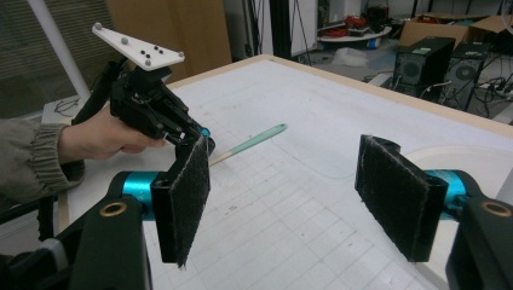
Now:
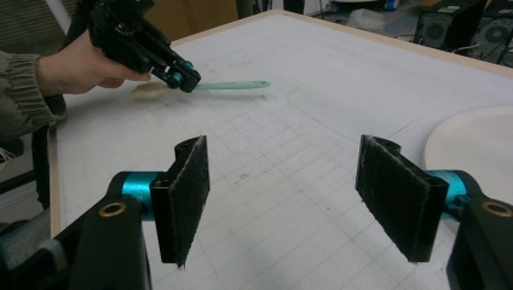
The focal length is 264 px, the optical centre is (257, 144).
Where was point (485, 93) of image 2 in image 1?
[435, 134]
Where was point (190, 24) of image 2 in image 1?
[186, 62]
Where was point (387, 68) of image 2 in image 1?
[357, 111]
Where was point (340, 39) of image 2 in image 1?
[319, 84]
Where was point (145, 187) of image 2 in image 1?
on the gripper
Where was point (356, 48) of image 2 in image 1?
[332, 93]
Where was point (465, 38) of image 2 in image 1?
[438, 75]
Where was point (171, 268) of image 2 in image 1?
[170, 288]
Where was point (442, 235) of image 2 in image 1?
[392, 254]
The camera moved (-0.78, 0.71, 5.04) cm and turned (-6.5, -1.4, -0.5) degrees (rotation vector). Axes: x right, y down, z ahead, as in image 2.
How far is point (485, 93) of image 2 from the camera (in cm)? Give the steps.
Match in image 1: (435, 134)
Lens distortion: small
Without the rotation = (435, 134) rotated by (6.5, 1.4, 0.5) degrees = (447, 105)
Shift in x = 447 - 485 = -38 px
Pixels from centre = 447 - 257 = 190 px
Depth = (focal length × move right - pixels from centre × move ahead) / shift = (264 × (-0.78) - 190 × 5.04) / (-38) = (-205.92 - 957.6) / (-38) = -1163.52 / (-38) = 30.6 cm
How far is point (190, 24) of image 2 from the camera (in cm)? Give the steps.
Match in image 1: (186, 62)
Lens distortion: small
Without the rotation = (186, 62) rotated by (6.5, 1.4, 0.5) degrees = (191, 28)
Shift in y = 28 - 24 = 4 px, too small to triangulate
Depth by eye ≈ 179.6 cm
